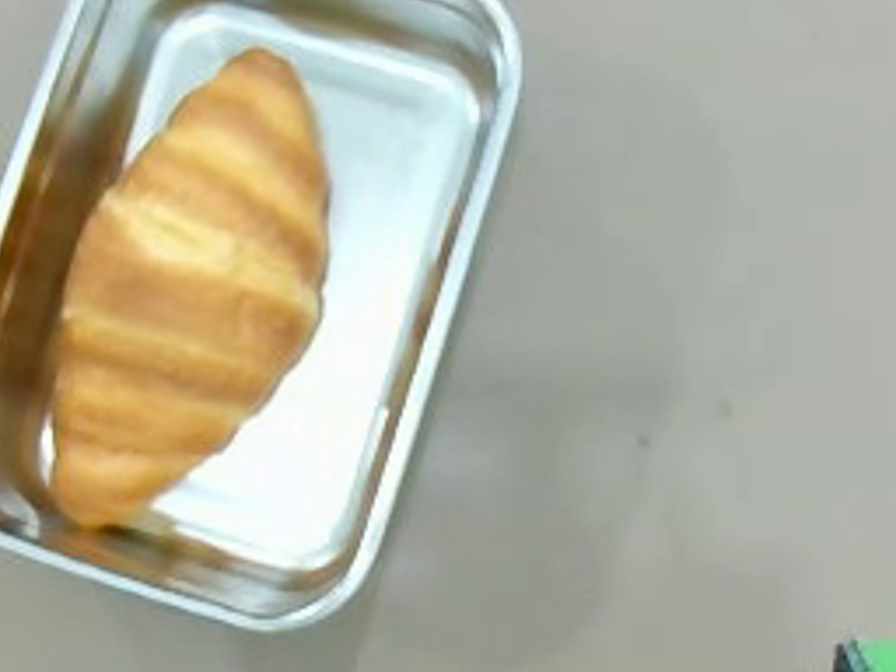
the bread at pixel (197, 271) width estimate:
7.0 centimetres
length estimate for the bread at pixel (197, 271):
11.8 centimetres
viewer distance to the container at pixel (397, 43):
38.3 centimetres
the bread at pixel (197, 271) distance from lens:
33.6 centimetres
